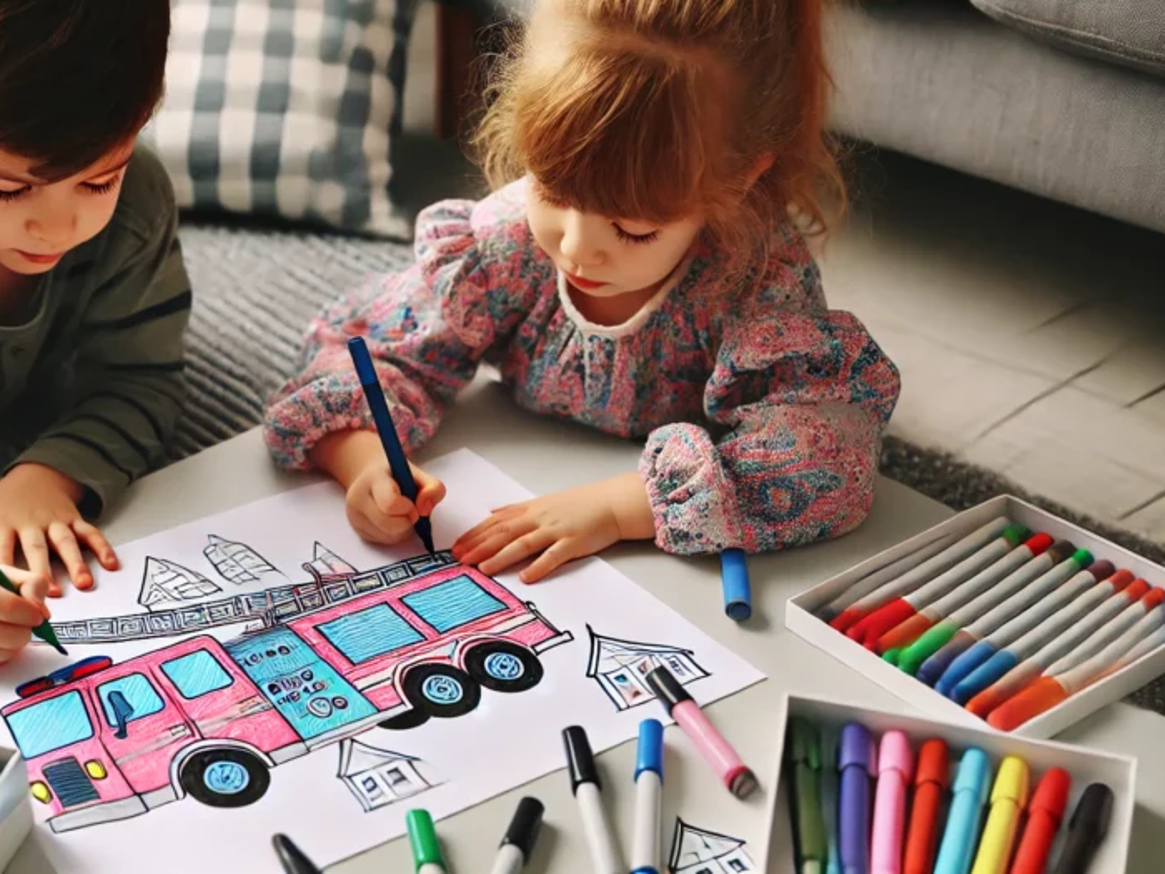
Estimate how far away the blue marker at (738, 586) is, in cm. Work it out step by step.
Edge pixels: (732, 548), (739, 623)
Real span parallel to the image plane ≈ 3.9 cm
Span in pixels = √((739 − 732)² + (623 − 548)²) = 75 px
Focal length ≈ 1650 px
Depth = focal length × real span / span in pixels = 1650 × 3.9 / 75 = 85.8 cm
